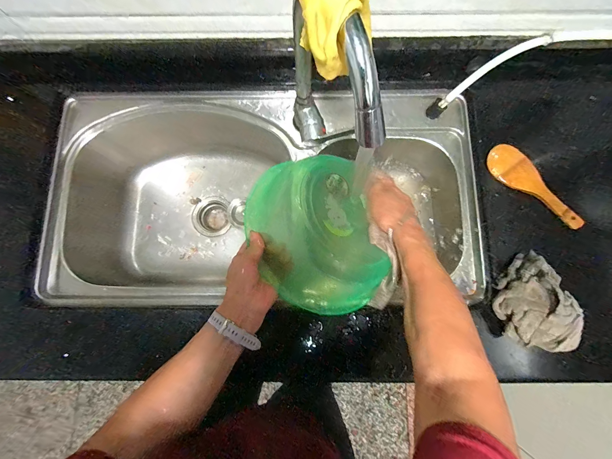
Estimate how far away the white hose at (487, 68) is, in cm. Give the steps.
Edges: (426, 112), (546, 35)
Real size ≈ 26.5 cm
Size in the image = √((546 − 426)² + (112 − 35)²) = 143 px
Focal length ≈ 270 px
Distance from the camera = focal length × real size / size in the image = 270 × 26.5 / 143 = 50.0 cm
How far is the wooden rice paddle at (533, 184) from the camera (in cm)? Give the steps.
Edges: (490, 150), (582, 227)
Real size ≈ 21.8 cm
Size in the image = √((582 − 490)² + (227 − 150)²) = 120 px
Distance from the camera = focal length × real size / size in the image = 270 × 21.8 / 120 = 49.0 cm
